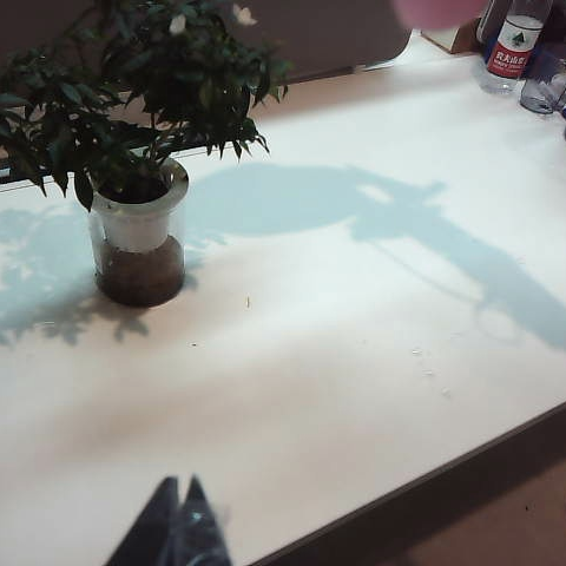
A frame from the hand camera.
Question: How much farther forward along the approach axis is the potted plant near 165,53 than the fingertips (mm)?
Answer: 394 mm

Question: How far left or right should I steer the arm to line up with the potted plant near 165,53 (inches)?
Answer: Left: 1.9 in

